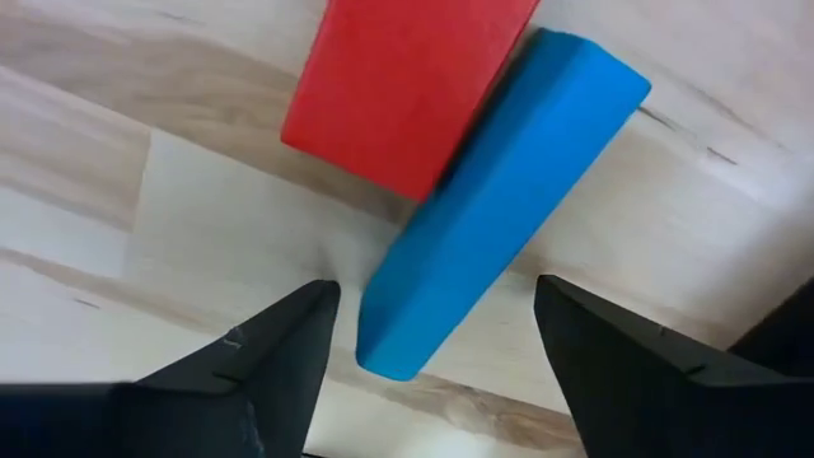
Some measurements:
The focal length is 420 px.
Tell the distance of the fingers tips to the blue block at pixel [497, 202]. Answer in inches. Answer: 1.6
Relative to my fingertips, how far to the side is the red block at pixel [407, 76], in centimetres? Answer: left: 1.0
